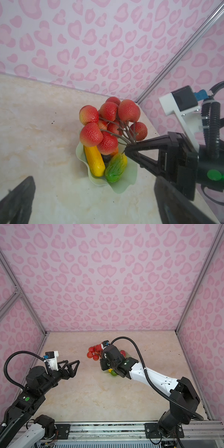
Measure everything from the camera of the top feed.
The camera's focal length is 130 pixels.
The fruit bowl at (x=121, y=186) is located 30.9 centimetres from the end effector's fingertips.
